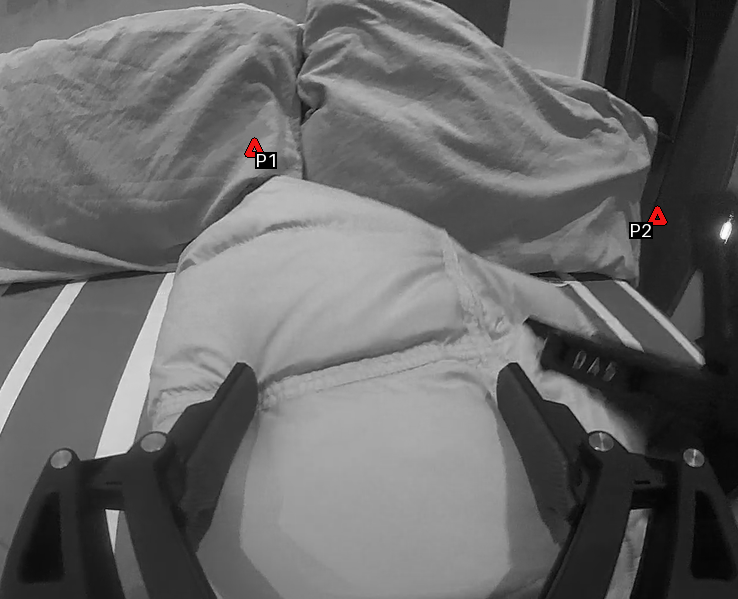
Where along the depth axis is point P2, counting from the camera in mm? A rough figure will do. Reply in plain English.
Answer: Its depth is about 1144 millimetres.
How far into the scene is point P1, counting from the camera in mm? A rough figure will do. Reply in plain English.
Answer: The camera is 345 millimetres from point P1.
